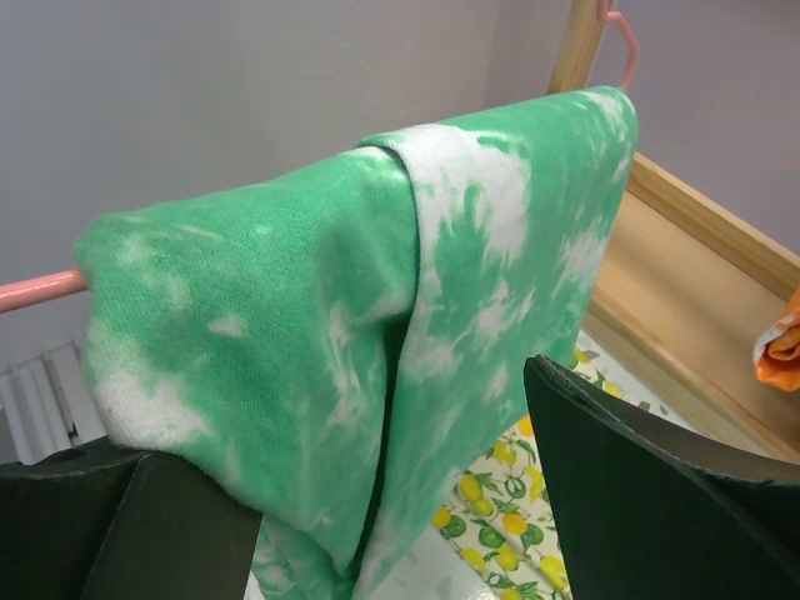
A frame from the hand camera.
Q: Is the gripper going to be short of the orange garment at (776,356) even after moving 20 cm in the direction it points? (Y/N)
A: N.
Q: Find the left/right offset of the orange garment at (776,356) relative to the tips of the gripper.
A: Right by 27.7 cm.
